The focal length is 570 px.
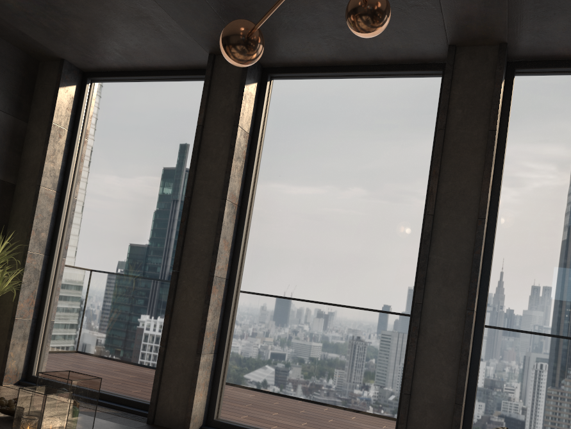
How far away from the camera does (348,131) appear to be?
4.50m

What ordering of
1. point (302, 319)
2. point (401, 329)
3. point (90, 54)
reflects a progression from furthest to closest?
point (90, 54) > point (302, 319) > point (401, 329)

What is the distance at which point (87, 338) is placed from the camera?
16.4 feet

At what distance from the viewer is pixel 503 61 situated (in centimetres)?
388

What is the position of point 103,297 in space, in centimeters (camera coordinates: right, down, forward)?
(-163, 74, 502)

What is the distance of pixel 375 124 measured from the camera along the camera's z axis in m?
4.43

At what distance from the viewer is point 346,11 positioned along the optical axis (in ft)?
8.12

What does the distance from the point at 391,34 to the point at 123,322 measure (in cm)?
318

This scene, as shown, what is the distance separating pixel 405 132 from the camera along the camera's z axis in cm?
433

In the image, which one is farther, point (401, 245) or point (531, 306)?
point (401, 245)

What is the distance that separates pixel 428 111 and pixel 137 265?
8.98 feet

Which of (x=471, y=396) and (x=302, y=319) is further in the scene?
(x=302, y=319)

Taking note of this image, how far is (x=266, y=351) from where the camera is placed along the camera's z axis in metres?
4.35

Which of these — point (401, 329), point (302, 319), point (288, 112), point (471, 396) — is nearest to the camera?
point (471, 396)

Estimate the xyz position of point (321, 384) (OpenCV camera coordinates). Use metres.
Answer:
(0.27, 1.27, 4.14)

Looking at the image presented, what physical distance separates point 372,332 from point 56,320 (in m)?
2.95

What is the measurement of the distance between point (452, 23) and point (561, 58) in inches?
33.9

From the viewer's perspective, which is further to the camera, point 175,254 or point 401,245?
point 175,254

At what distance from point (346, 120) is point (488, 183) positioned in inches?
50.2

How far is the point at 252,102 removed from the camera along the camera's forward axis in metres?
4.72

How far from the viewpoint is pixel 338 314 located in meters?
4.21

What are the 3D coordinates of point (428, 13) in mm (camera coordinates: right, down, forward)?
(904, -1262, 3708)

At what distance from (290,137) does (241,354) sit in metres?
1.80
